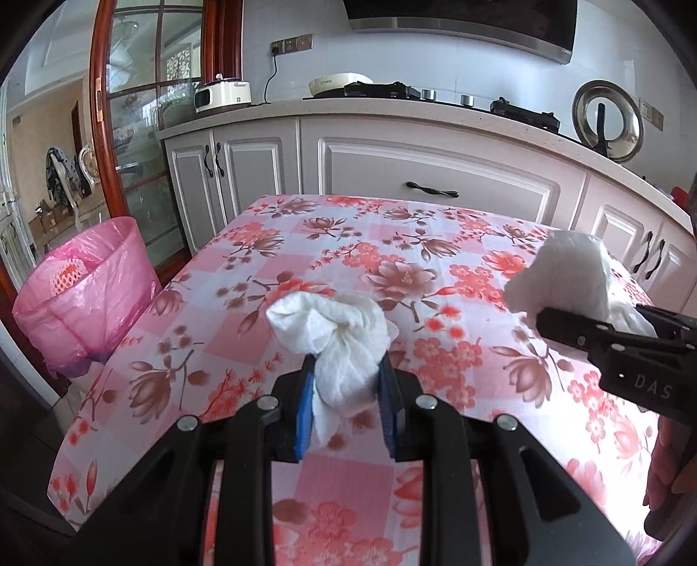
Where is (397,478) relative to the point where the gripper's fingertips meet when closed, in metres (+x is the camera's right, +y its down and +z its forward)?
(0.031, 0.084, 0.003)

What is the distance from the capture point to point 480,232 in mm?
399

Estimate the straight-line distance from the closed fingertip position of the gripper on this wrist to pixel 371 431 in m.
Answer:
0.070

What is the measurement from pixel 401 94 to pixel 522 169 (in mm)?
428

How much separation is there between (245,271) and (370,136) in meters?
0.476

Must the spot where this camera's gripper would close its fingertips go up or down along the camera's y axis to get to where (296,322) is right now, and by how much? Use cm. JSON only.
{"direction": "up", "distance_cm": 2.0}

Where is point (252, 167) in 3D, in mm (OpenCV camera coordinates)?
(-313, -389, 781)

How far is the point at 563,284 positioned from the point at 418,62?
117.8 centimetres

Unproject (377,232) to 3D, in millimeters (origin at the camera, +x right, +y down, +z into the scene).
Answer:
(43, -79, 384)

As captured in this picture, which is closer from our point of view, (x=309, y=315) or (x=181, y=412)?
(x=309, y=315)

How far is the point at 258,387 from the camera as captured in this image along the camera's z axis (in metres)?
0.185

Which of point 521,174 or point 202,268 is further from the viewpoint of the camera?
point 521,174

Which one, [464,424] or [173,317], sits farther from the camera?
[173,317]

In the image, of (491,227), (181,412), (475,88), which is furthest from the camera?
(475,88)

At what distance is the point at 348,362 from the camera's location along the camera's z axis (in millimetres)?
101

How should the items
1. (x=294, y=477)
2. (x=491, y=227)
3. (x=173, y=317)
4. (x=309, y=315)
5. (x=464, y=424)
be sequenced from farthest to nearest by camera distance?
(x=491, y=227), (x=173, y=317), (x=294, y=477), (x=309, y=315), (x=464, y=424)

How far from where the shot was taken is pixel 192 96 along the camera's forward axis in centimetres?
103.0

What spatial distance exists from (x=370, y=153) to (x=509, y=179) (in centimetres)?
34.4

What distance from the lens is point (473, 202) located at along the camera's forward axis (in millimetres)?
569

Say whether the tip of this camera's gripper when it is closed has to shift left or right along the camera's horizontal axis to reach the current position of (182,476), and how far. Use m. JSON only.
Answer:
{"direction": "left", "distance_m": 0.040}

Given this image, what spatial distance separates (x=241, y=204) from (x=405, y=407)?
97.8cm

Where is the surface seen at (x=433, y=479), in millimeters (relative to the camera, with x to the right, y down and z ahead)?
(20, 44, 48)

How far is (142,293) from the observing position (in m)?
0.261

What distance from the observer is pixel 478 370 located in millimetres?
196

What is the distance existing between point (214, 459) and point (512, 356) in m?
0.236

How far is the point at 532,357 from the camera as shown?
20.0cm

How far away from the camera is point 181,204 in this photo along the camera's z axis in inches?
41.98
